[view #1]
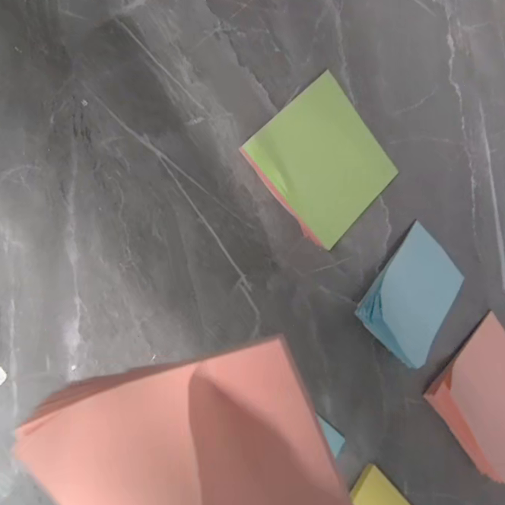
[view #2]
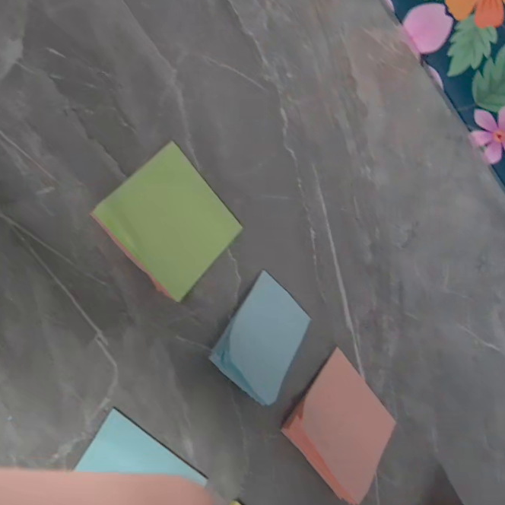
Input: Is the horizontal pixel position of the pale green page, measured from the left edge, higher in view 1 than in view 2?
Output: yes
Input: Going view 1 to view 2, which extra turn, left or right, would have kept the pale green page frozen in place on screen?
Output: left
